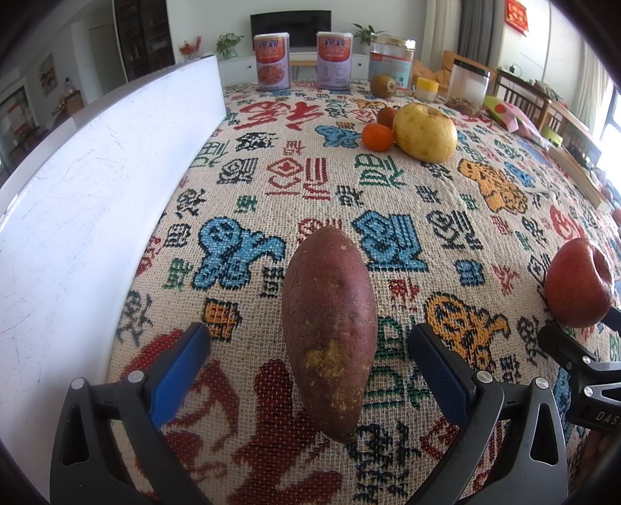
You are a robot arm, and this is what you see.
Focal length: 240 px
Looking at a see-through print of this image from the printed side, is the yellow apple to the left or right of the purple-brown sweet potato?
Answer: right
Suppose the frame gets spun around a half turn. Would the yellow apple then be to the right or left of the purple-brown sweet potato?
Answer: left
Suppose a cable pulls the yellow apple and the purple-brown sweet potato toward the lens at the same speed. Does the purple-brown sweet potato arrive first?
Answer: yes
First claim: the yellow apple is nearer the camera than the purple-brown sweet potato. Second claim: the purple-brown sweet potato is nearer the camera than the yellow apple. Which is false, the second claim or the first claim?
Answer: the first claim
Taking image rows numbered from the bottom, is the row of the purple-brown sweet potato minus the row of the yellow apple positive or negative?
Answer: negative
